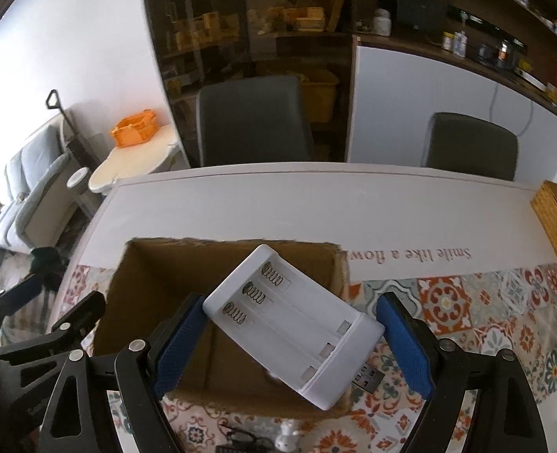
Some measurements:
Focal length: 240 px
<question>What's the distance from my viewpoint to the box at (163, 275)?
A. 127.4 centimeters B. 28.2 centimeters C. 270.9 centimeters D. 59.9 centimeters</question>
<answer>B</answer>
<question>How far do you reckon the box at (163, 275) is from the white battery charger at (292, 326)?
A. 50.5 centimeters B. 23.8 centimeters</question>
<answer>B</answer>
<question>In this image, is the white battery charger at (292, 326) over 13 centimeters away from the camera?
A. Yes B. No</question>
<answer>B</answer>
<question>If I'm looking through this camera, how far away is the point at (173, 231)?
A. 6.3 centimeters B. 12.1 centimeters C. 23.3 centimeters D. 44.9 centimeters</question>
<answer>D</answer>
